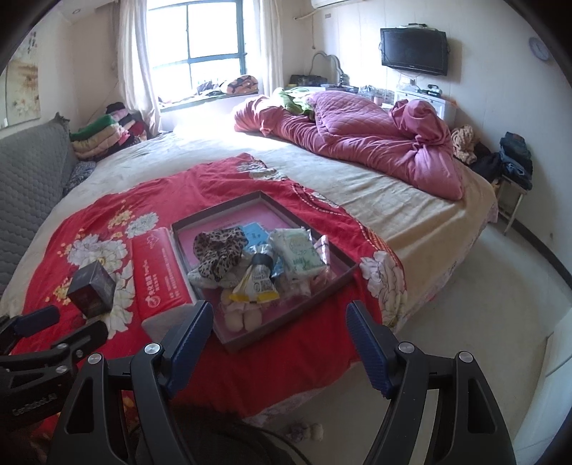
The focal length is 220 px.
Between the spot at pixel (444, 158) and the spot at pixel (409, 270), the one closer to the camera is the spot at pixel (409, 270).
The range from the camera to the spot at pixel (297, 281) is 280 millimetres.
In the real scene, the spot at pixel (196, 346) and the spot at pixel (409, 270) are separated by 392 millimetres, point to point.
